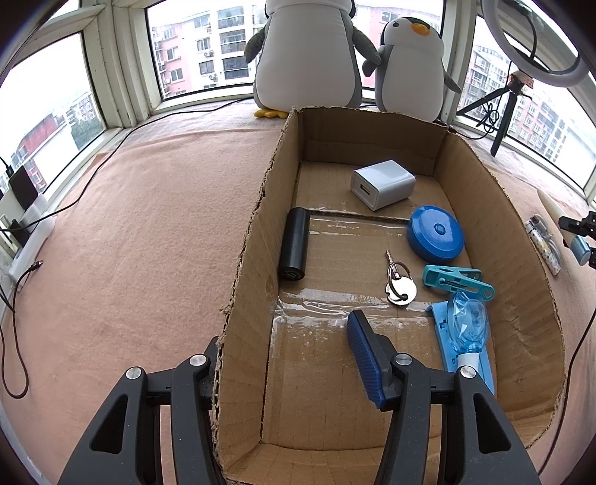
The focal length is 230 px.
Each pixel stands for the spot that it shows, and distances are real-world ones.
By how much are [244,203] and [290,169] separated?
0.053 m

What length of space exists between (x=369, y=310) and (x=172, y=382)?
0.114 metres

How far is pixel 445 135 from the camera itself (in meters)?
0.178

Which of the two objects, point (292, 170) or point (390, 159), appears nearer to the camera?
point (292, 170)

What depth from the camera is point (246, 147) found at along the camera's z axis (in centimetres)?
25.7

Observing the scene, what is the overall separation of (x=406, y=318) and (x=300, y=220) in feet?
0.315

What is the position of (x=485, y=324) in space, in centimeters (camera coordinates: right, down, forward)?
(11.7, 4.4, 10.4)

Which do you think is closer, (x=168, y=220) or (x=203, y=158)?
(x=168, y=220)

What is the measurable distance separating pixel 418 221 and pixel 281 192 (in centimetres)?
10.5

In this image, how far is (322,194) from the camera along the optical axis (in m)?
0.192

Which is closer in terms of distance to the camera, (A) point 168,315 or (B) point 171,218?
(A) point 168,315

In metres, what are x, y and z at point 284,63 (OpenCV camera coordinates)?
(-0.022, -0.278, 0.250)

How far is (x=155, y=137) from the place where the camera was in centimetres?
31.3

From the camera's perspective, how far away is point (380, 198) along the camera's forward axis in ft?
0.552

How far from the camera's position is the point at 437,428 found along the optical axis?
86 mm

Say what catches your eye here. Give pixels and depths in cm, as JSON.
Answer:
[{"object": "open cardboard box", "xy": [465, 167], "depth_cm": 16.2}, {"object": "white charger", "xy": [384, 185], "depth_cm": 16.4}, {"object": "teal clothespin", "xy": [455, 281], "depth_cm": 12.7}, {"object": "black cylinder", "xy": [295, 249], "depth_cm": 14.2}, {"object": "blue round case", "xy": [436, 237], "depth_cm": 14.9}]

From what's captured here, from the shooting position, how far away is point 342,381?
0.110 metres

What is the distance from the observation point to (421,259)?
6.08 inches
